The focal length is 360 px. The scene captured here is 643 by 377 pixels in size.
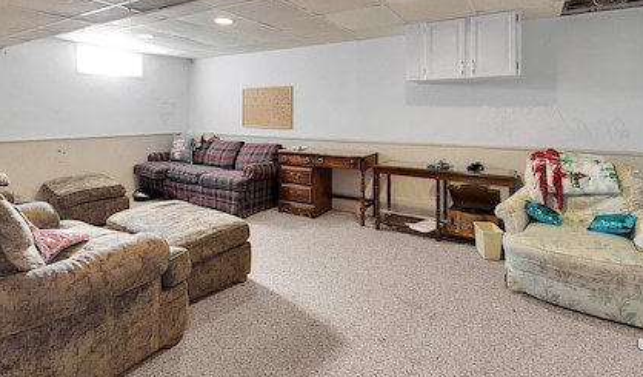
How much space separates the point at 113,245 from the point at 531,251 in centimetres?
247

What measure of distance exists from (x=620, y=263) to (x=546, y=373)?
84 centimetres

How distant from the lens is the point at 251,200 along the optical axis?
4605 millimetres

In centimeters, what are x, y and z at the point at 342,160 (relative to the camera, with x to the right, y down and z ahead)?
(23, -34, 416)

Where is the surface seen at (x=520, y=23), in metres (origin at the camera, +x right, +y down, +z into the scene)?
(1.83, -1.53, 3.23)

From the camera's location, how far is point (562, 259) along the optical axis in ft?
7.70

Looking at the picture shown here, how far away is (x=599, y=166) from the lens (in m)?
2.91

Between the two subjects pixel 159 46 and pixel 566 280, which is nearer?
pixel 566 280

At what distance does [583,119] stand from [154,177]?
17.6 feet

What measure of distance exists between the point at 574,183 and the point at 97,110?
5.81m

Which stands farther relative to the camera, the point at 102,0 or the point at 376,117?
the point at 376,117

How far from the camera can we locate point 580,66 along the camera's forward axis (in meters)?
3.34

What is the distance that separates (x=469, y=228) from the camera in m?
3.63

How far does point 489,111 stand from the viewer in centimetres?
381

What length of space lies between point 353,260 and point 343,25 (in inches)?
93.4

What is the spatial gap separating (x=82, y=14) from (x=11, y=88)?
2077 mm

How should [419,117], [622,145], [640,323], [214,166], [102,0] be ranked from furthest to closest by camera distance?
[214,166], [419,117], [622,145], [102,0], [640,323]

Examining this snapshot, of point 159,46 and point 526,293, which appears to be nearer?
point 526,293

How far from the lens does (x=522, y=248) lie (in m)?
2.50

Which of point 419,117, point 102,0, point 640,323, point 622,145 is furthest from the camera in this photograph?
point 419,117

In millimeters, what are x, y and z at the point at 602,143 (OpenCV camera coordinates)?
(2589, -434, 3374)

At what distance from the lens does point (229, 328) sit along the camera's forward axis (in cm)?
225

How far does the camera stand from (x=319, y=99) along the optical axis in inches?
191
